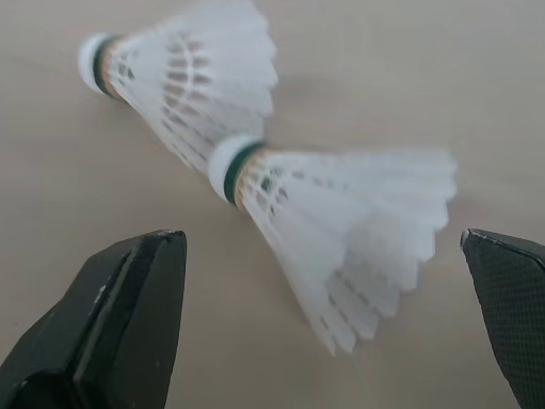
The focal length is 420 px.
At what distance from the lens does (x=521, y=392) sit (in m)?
0.076

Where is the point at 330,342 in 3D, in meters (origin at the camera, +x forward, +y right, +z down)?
(0.111, 0.015, 0.037)

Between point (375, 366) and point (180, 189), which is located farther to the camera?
point (180, 189)

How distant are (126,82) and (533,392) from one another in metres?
0.156

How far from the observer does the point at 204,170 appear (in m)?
0.149

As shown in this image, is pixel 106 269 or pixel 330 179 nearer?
pixel 106 269

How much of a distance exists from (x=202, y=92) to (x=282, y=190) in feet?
0.222

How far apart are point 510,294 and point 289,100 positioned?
0.118 m

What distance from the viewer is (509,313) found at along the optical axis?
81 mm

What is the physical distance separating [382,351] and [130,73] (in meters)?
0.132

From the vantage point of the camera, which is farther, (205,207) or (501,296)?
(205,207)

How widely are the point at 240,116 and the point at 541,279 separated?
120 millimetres

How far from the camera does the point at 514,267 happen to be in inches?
3.07

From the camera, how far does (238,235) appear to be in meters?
0.132

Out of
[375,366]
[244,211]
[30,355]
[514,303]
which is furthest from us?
[244,211]

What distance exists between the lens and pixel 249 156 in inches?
5.26

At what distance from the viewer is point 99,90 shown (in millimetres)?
168

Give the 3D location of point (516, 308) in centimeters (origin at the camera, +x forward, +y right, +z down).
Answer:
(7.8, 4.7, 2.0)

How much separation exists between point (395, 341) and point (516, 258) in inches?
1.75

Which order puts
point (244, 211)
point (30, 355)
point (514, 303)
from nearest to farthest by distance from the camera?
point (30, 355)
point (514, 303)
point (244, 211)

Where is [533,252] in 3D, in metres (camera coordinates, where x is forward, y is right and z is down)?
(0.074, 0.048, 0.009)

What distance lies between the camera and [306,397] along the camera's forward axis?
99 millimetres

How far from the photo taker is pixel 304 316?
115 mm
